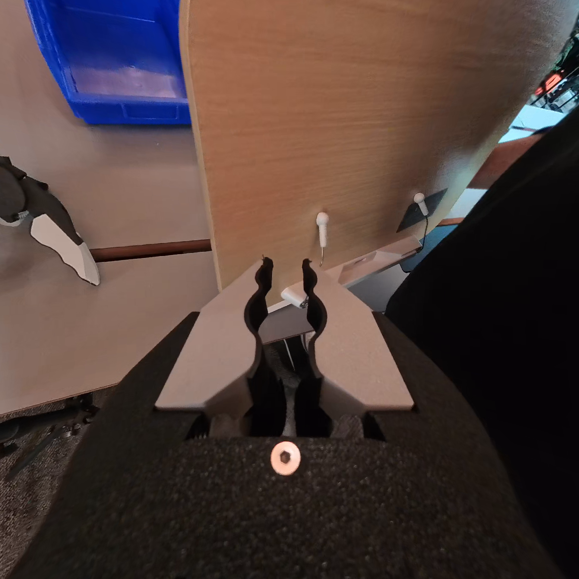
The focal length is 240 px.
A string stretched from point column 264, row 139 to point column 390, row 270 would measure 421 mm.
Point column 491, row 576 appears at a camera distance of 37 mm.
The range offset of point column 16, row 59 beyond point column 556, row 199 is 223 mm.
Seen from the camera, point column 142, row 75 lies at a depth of 440 mm.
